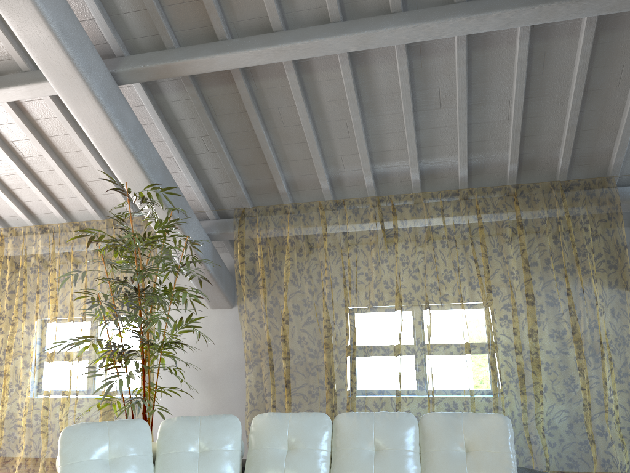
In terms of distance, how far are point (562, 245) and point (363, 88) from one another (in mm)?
7257

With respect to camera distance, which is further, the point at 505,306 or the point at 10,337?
the point at 10,337

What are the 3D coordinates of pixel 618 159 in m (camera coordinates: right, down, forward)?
(2.58, -0.65, 4.65)

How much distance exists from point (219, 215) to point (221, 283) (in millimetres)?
728

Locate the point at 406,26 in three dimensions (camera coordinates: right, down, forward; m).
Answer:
(0.61, -1.40, 3.64)

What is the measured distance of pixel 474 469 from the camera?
108 inches

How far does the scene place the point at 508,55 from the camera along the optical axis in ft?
13.2

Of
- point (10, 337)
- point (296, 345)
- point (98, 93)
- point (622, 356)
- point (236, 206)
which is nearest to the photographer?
point (98, 93)

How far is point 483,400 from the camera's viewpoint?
9.79 meters

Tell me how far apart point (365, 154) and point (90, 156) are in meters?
2.60

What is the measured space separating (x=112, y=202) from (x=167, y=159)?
102 centimetres

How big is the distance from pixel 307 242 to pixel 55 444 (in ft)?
24.9

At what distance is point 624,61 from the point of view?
399 cm

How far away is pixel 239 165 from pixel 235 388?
2484mm

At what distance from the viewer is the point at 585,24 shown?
3725 mm

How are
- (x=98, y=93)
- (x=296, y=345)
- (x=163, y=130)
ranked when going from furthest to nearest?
(x=296, y=345) → (x=163, y=130) → (x=98, y=93)

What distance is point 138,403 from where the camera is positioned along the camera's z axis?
3866 millimetres

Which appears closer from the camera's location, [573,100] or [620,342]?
[573,100]

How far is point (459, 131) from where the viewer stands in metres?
4.55

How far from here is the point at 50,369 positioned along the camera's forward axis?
18.8 meters

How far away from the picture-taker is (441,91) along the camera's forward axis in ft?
14.2

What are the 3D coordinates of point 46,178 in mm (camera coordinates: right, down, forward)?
(-2744, -594, 5575)

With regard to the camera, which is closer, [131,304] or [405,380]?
[131,304]
